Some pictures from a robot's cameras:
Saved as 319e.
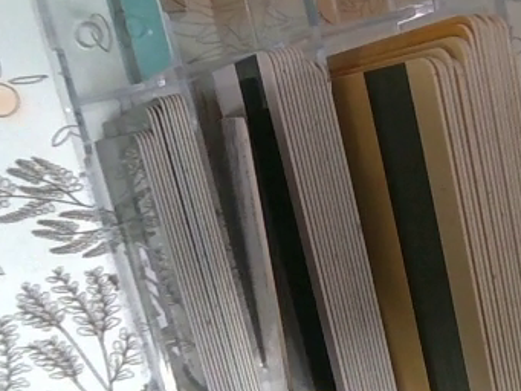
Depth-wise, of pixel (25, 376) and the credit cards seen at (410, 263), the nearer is the credit cards seen at (410, 263).
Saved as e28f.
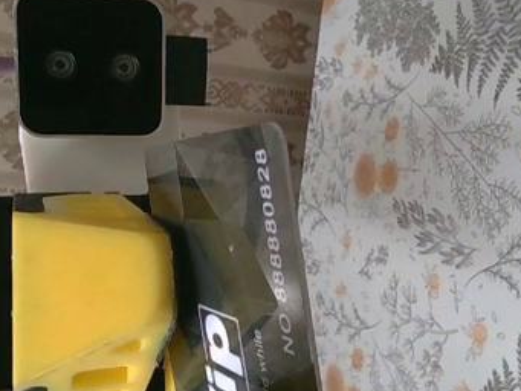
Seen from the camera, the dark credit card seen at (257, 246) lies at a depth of 9 cm.
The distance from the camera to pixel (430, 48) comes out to 45 cm.
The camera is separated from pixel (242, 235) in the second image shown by 9 cm.
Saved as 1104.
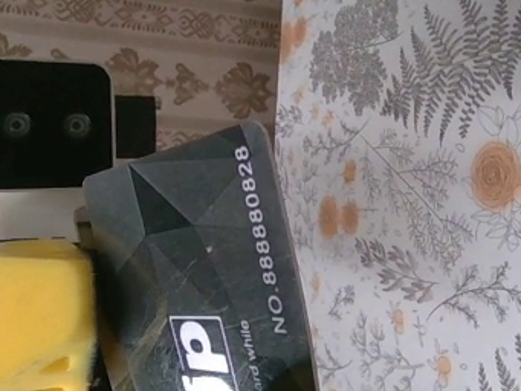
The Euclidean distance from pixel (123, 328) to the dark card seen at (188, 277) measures 3 cm.
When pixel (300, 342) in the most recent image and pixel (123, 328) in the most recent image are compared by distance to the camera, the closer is pixel (300, 342) in the most recent image.
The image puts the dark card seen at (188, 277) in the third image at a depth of 10 cm.
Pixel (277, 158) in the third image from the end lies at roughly 11 cm from the camera.
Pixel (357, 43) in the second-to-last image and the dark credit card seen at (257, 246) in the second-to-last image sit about 51 cm from each other.
